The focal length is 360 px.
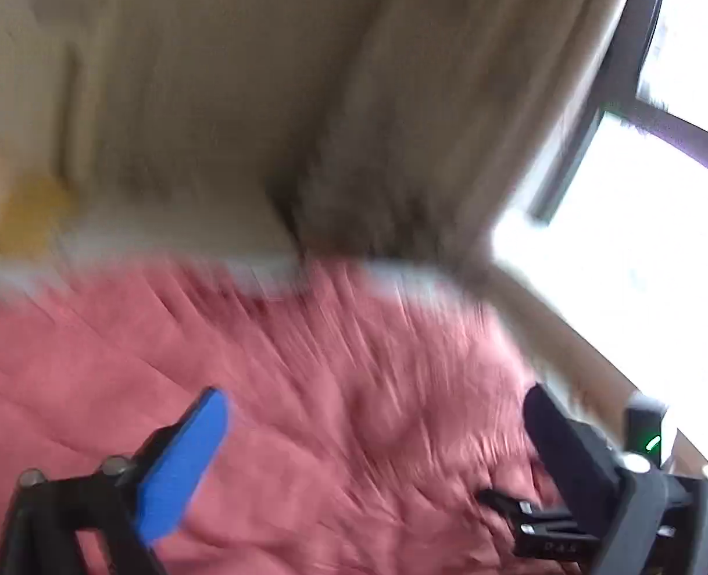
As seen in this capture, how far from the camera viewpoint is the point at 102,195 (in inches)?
25.80

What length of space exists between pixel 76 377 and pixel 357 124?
0.754 metres

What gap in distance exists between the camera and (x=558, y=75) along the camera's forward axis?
0.418m

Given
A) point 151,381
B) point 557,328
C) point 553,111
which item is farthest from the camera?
point 557,328

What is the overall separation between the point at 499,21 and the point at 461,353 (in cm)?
61.3

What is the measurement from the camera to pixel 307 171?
106.9 centimetres

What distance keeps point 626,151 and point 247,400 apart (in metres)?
1.036

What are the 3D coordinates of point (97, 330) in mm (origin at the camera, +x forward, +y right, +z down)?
(211, -187, 30)

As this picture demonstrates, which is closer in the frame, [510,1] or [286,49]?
[510,1]

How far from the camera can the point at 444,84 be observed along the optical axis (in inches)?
25.87

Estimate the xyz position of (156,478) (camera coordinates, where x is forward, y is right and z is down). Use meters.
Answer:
(0.065, -0.046, 0.043)

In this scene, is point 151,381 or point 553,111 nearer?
point 151,381

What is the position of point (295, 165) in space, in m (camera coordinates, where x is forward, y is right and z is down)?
(1.040, -0.180, -0.369)

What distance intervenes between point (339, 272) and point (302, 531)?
0.875 feet

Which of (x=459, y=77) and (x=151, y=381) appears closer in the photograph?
(x=151, y=381)

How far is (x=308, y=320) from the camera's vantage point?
0.309 metres

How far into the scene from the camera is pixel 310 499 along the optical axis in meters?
0.175

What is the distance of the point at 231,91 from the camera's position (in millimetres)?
813

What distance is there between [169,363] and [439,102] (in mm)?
696

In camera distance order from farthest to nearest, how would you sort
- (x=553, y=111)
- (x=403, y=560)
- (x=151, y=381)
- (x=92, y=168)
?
(x=92, y=168), (x=553, y=111), (x=151, y=381), (x=403, y=560)

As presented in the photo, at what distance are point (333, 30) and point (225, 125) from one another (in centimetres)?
40.5

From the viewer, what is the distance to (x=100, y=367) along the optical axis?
190 millimetres

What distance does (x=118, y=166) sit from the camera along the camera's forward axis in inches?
29.82
